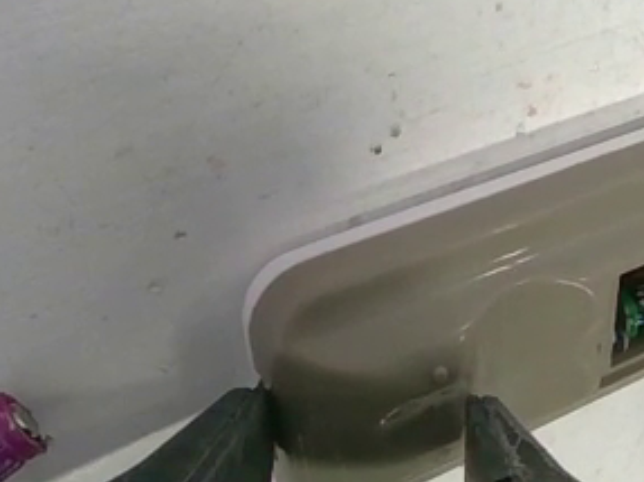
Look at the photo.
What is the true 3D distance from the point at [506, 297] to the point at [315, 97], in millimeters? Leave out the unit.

42

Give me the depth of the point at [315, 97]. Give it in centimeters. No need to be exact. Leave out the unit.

14

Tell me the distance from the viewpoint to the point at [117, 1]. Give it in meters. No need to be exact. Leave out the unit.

0.12

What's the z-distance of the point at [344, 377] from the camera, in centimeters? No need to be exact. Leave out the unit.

14

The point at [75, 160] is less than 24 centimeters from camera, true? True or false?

True.

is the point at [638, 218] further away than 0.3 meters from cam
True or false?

False.

